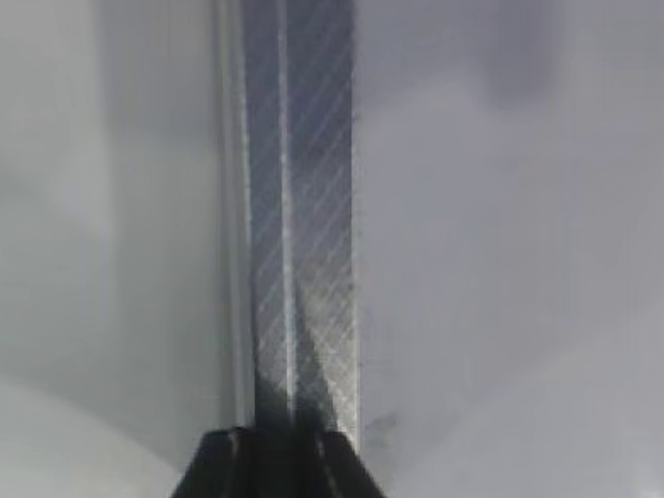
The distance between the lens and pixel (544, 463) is 5.9 in.
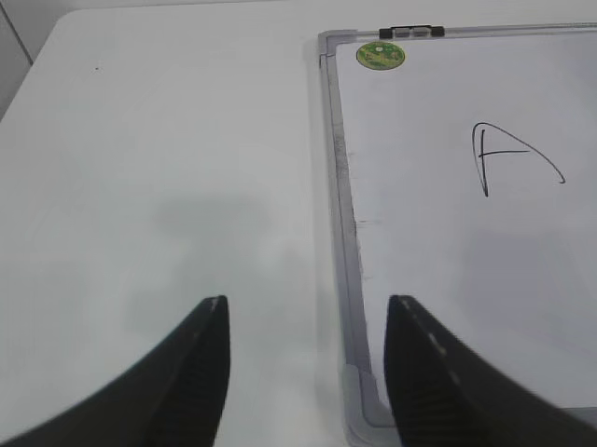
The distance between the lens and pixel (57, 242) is 15.1 in.
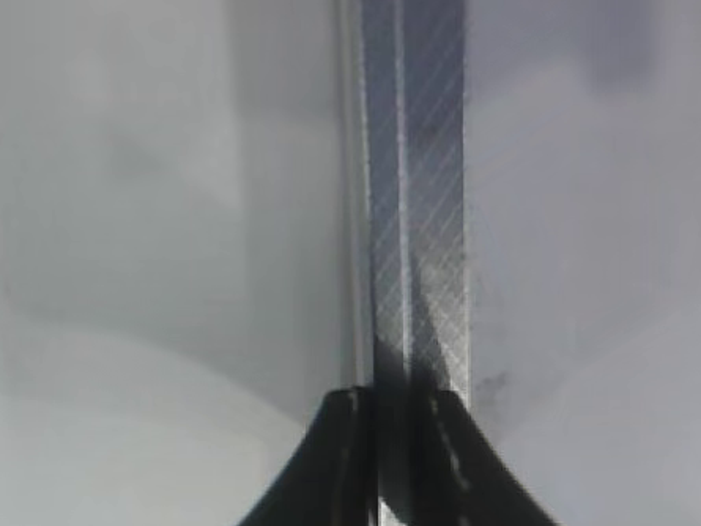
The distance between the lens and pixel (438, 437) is 3.9 in.
